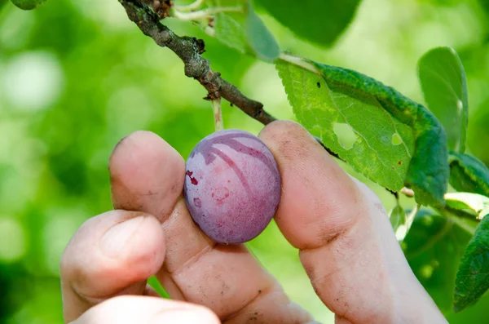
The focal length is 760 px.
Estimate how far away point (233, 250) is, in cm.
25.8
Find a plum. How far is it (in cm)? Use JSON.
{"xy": [231, 186], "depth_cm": 21.9}
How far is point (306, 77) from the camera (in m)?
0.230
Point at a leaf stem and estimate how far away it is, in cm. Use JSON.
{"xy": [202, 13], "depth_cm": 19.6}
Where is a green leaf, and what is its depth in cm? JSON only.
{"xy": [371, 126], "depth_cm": 22.5}
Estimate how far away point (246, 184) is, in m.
0.221
